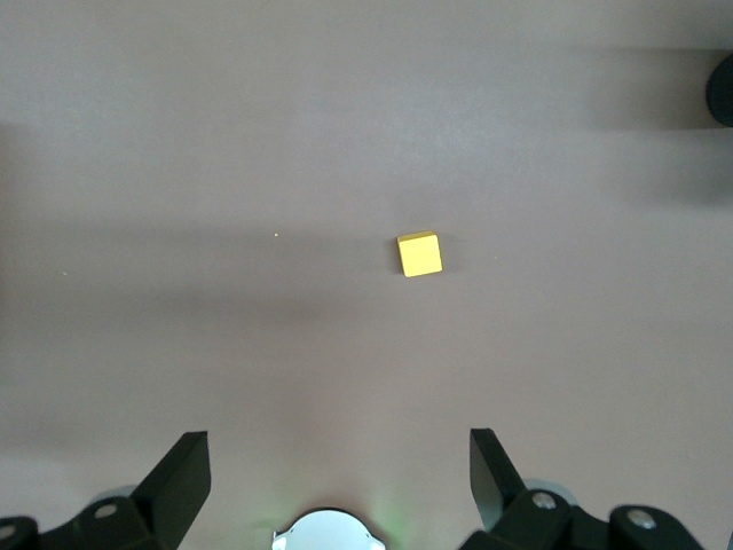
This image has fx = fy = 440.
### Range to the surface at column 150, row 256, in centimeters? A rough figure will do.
In this image, the depth of the surface at column 150, row 256 is roughly 63 centimetres.

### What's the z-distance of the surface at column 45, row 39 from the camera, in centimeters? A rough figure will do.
The distance from the camera to the surface at column 45, row 39 is 57 centimetres.

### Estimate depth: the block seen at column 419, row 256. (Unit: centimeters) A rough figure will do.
Seen from the camera, the block seen at column 419, row 256 lies at a depth of 58 centimetres.

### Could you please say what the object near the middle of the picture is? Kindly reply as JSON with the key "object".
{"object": "yellow block"}

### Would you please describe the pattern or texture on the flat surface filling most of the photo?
Plain and mostly smooth

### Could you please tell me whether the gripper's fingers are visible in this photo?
Yes, they are.

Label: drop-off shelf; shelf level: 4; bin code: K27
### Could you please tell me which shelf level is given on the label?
The label gives shelf level 4.

